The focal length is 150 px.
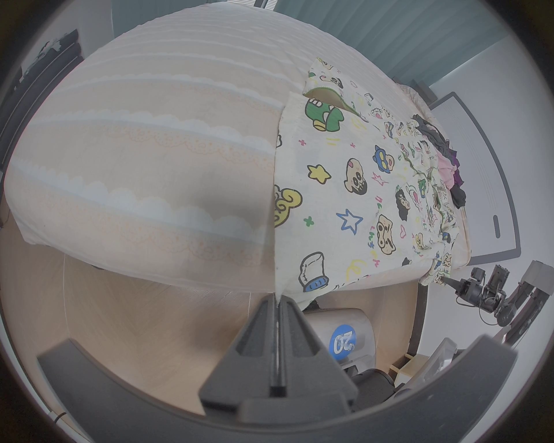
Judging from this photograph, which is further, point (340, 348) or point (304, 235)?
point (340, 348)

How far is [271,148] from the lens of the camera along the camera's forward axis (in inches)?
5.25

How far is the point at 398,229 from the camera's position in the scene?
172 mm

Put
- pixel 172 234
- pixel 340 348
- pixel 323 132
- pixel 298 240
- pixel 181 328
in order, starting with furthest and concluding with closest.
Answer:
pixel 181 328, pixel 340 348, pixel 323 132, pixel 298 240, pixel 172 234

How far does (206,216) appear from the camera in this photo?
102 mm

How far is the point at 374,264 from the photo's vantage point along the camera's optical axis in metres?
0.14

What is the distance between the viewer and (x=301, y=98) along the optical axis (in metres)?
0.15

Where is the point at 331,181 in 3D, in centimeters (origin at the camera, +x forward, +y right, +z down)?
(14.0, 5.4, -3.9)

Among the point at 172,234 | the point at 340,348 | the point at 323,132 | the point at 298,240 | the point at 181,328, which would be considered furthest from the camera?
the point at 181,328

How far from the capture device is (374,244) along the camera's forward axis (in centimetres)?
14.7

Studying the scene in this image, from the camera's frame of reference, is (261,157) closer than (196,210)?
No

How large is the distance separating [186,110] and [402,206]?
1.000 feet

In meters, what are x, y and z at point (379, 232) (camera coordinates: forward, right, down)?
(0.153, 0.118, 0.012)

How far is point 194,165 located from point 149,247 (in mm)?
69

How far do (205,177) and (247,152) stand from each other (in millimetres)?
43

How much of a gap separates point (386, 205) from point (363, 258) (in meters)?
0.09

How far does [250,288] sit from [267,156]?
11.3 centimetres

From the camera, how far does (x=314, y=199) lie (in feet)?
0.42

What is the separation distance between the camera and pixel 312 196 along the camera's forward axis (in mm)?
128

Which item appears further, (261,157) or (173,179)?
(261,157)

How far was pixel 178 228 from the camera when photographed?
0.09 metres

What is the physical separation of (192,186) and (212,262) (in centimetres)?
5.7

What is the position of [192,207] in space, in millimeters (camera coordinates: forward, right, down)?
(100, -60, -10)
